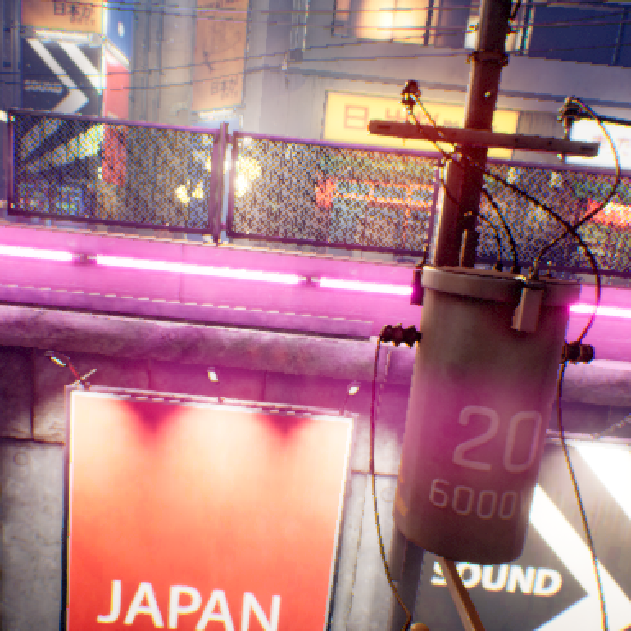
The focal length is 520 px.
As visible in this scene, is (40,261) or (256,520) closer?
(256,520)

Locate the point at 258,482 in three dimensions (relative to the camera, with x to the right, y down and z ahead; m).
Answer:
(-0.55, 1.60, 4.92)

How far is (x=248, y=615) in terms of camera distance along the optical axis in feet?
16.8

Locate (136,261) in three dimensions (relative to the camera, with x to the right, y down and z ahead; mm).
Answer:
(-1848, -545, 5352)

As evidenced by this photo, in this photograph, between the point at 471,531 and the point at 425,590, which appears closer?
the point at 471,531

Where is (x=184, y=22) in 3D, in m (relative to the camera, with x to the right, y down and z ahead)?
(-5.18, -11.45, 20.76)

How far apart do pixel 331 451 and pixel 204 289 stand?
219 centimetres

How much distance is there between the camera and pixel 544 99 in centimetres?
1561

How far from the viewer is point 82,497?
16.1 feet

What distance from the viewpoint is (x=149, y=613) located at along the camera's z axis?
511 centimetres

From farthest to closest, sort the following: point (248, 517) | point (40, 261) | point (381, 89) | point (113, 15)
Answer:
1. point (113, 15)
2. point (381, 89)
3. point (40, 261)
4. point (248, 517)

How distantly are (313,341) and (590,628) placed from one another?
13.1 ft

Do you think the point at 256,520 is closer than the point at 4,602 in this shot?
Yes

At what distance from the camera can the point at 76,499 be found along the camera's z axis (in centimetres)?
490

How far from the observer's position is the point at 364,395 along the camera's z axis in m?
5.48

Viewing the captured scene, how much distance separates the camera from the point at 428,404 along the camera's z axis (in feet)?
9.82

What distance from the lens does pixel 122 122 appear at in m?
5.81

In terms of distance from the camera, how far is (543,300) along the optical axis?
2.70 meters

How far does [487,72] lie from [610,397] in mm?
3507

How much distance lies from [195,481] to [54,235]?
2.98 m

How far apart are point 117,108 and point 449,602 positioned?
19.3 m

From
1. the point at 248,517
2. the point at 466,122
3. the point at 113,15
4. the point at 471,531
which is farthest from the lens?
the point at 113,15

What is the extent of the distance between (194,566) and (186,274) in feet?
9.71
